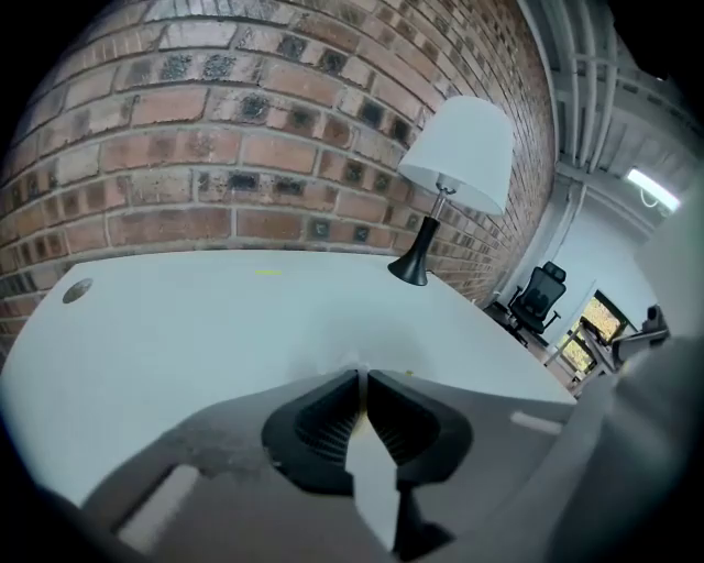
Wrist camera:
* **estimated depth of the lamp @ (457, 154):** 178 mm
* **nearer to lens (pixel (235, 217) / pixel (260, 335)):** Pixel (260, 335)
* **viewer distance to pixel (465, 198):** 276 mm
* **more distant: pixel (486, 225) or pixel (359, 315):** Pixel (486, 225)
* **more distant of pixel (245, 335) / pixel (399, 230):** Pixel (399, 230)
